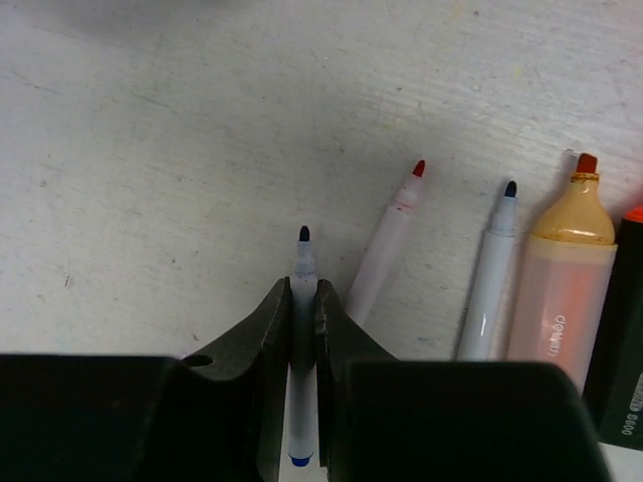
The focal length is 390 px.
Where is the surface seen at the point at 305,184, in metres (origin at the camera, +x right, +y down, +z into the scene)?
(-0.006, -0.023, 0.143)

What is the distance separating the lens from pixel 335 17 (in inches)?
5.08

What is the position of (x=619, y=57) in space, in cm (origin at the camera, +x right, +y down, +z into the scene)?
(8.7, -5.5, 11.3)

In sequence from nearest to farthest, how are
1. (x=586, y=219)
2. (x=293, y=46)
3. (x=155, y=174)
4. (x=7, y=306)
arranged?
(x=586, y=219)
(x=293, y=46)
(x=155, y=174)
(x=7, y=306)

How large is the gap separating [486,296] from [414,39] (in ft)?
0.285

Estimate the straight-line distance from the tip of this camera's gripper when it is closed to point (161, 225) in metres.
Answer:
0.066

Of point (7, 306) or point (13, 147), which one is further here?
point (7, 306)

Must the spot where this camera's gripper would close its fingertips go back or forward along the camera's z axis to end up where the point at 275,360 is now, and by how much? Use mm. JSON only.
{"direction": "back", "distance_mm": 54}

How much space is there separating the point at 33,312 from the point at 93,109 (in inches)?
4.10

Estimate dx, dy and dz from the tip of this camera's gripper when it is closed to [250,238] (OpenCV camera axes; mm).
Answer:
(-21, -20, 4)

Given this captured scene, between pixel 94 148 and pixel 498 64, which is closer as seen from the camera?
pixel 498 64

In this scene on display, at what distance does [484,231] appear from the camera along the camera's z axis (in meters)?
0.132

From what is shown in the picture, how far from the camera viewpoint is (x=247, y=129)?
0.473 ft

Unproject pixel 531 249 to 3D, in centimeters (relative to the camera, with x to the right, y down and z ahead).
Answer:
(6.5, 0.1, 12.2)

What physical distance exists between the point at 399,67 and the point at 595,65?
57 mm

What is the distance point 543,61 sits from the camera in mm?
118

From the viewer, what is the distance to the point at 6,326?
0.195 m

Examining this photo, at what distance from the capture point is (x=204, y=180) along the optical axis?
15.3 cm

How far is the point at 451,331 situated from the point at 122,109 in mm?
153

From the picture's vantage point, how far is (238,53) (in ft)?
0.456

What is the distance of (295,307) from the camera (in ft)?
0.448

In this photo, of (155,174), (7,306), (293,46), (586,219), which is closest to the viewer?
(586,219)

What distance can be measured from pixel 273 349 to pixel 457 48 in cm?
10.6

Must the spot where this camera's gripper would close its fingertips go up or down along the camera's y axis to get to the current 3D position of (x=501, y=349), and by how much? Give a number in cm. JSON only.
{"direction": "down", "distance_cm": 2.0}

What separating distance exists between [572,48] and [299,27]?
0.085m

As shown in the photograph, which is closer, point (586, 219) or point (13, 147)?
point (586, 219)

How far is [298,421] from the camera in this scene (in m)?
0.136
